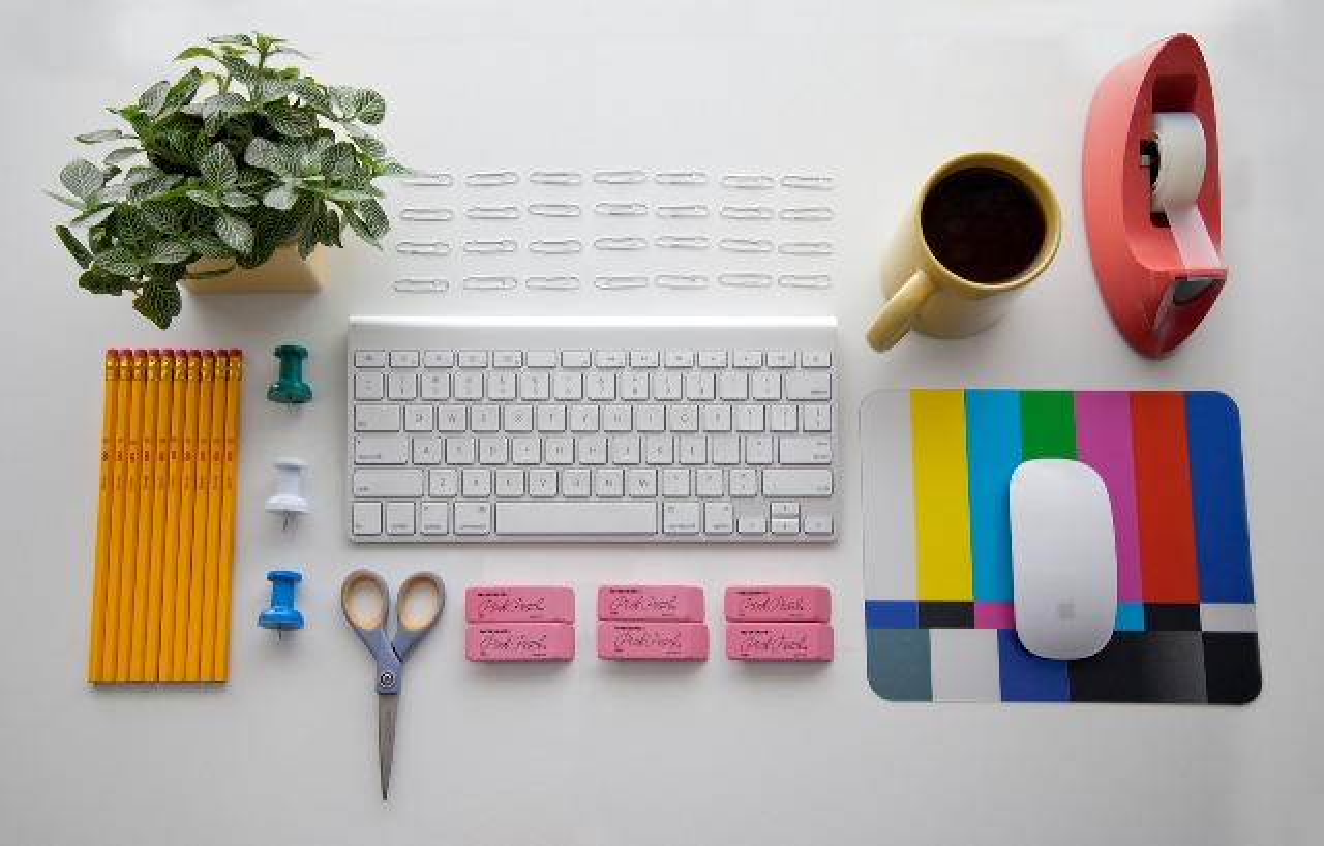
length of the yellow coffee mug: 13 cm.
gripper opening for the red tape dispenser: 7 cm.
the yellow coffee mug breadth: 7 cm.
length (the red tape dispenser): 18 cm.
